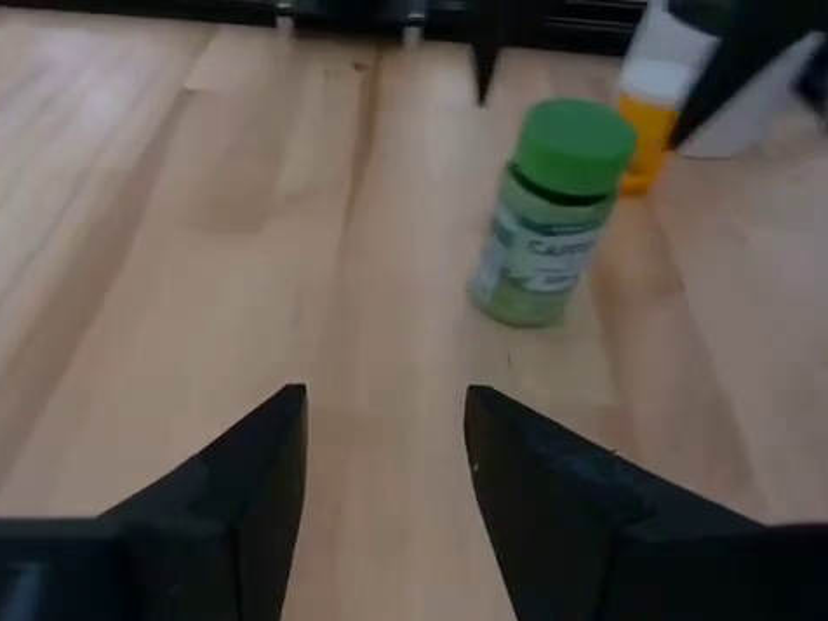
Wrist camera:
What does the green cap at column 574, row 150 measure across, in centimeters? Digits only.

4.1

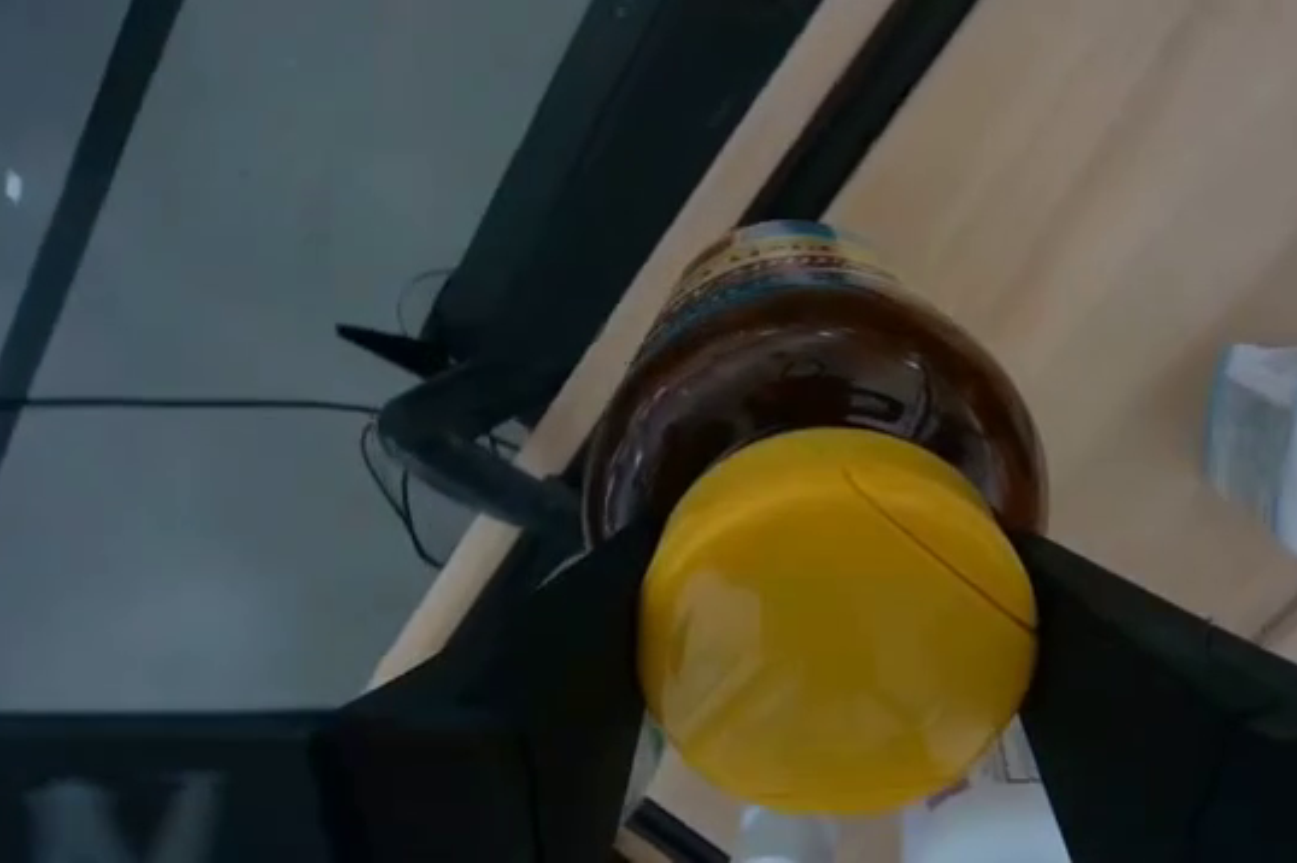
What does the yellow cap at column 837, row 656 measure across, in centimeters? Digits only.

4.4

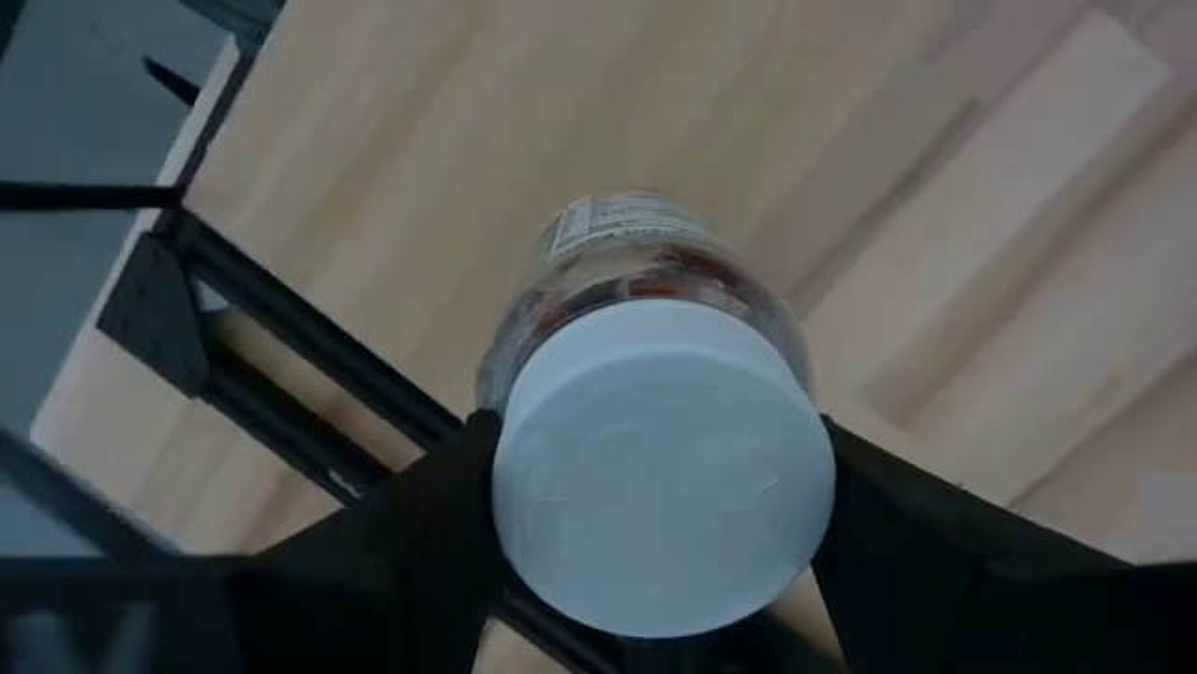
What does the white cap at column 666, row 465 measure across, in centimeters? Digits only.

4.8

